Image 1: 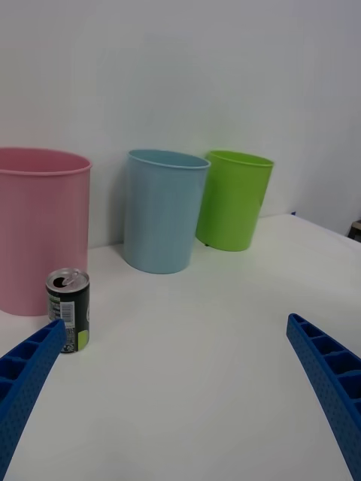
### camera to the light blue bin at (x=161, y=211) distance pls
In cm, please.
Looking through the camera, the light blue bin at (x=161, y=211) is about 54.5 cm away.

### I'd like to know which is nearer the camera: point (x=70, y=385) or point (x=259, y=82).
Of point (x=70, y=385) and point (x=259, y=82), the lower depth value goes to point (x=70, y=385).

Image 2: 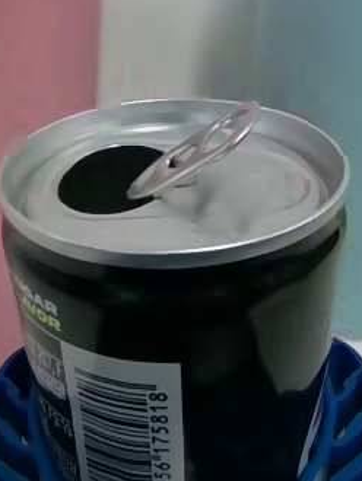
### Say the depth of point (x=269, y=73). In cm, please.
From where the picture was taken, point (x=269, y=73) is about 29.6 cm away.

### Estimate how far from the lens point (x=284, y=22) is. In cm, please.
Along the camera's viewing axis, point (x=284, y=22) is 27.2 cm out.

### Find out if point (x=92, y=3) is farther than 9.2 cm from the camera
yep

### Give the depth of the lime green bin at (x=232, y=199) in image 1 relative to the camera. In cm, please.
The distance from the camera to the lime green bin at (x=232, y=199) in image 1 is 69.4 cm.

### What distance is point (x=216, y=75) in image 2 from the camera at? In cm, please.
From where the picture was taken, point (x=216, y=75) in image 2 is about 39.4 cm away.

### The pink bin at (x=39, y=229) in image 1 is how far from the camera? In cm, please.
The pink bin at (x=39, y=229) in image 1 is at a depth of 38.9 cm.

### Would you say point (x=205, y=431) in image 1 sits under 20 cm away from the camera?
nope

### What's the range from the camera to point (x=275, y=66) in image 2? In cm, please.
Point (x=275, y=66) in image 2 lies at roughly 28.9 cm from the camera.

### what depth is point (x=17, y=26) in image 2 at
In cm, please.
The z-distance from the camera to point (x=17, y=26) in image 2 is 16.3 cm.

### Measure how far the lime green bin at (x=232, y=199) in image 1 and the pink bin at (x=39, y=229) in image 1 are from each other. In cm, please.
A straight line from the lime green bin at (x=232, y=199) in image 1 to the pink bin at (x=39, y=229) in image 1 would be 44.3 cm long.

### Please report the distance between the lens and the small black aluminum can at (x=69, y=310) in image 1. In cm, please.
The small black aluminum can at (x=69, y=310) in image 1 is at a depth of 36.0 cm.

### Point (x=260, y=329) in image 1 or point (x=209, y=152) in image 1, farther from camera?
Seen from the camera, of point (x=260, y=329) in image 1 and point (x=209, y=152) in image 1 the further one is point (x=209, y=152) in image 1.

